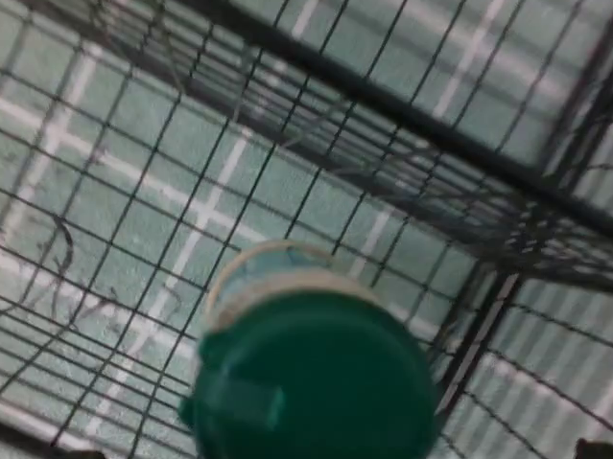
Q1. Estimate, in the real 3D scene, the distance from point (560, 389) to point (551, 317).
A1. ~25 millimeters

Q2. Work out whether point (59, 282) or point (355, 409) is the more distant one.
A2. point (59, 282)

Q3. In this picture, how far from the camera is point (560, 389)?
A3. ~276 millimeters

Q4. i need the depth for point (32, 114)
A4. ~253 millimeters

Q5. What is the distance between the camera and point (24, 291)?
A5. ~259 millimeters

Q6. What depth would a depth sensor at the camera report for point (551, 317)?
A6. ~272 millimeters

